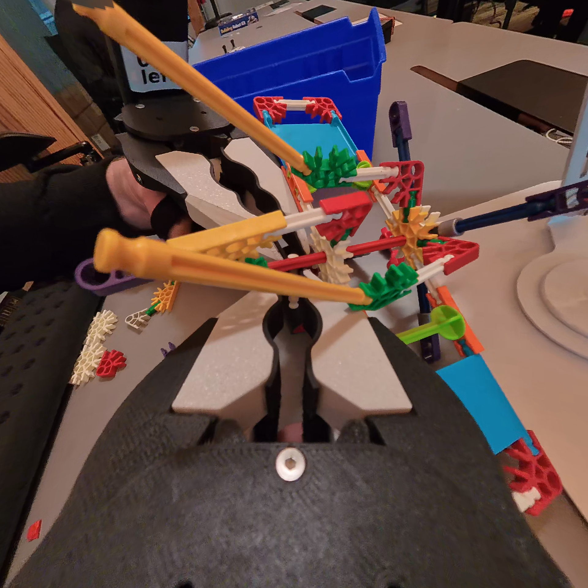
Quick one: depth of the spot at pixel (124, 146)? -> 14.8 centimeters
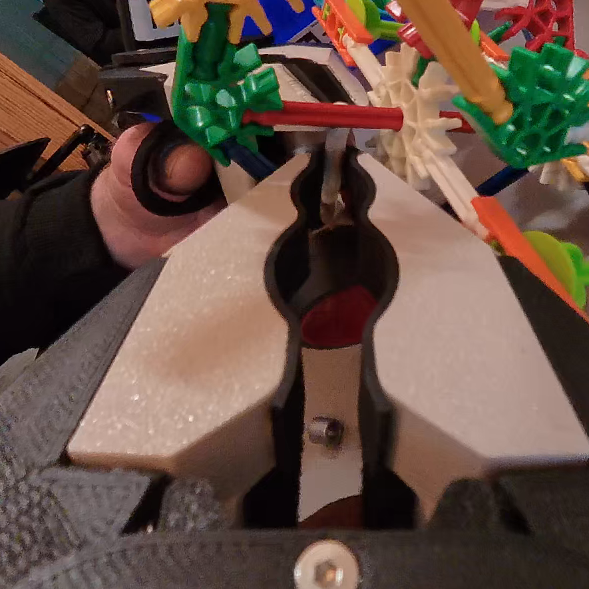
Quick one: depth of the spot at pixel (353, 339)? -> 14.6 centimeters
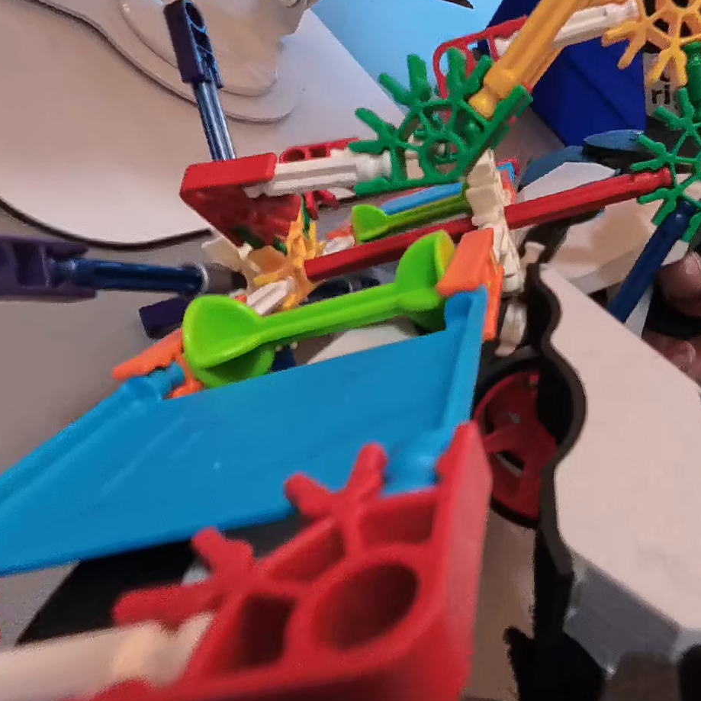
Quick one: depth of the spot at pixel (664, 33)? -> 13.0 centimeters
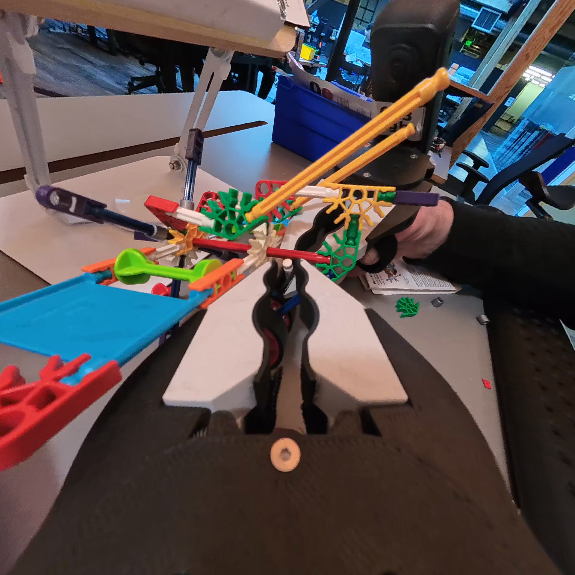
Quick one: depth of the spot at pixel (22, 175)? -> 24.0 centimeters
